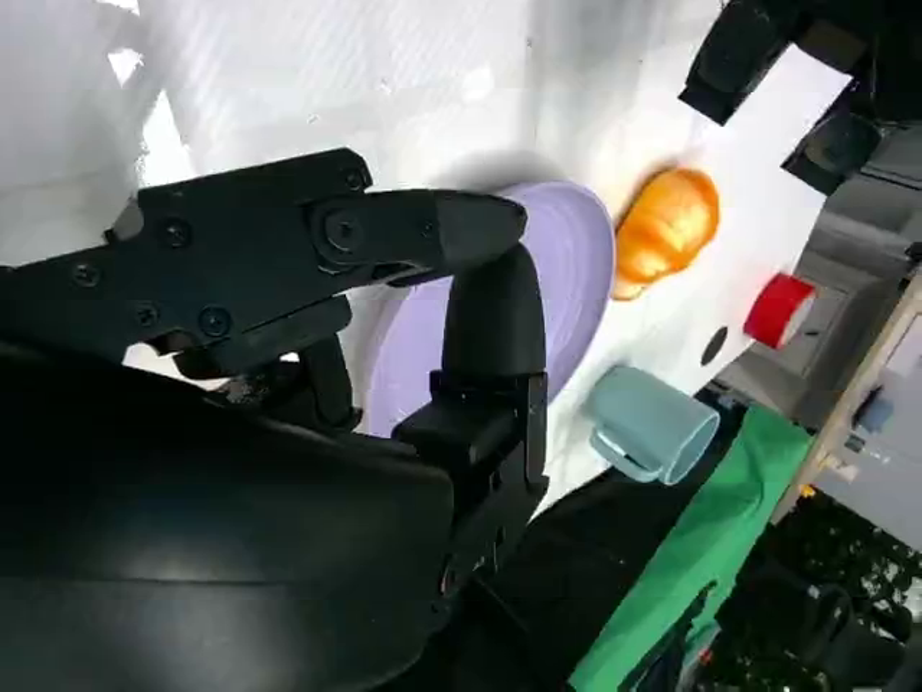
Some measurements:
[request] What would you say the width of the mug at (653, 424) is?
[reply] Roughly 114mm.
[request] When you look at this photo, can you tell me which of the two, the mug at (653, 424) or the plate at (571, 287), is positioned farther away from the camera that took it?
[reply] Probably the mug.
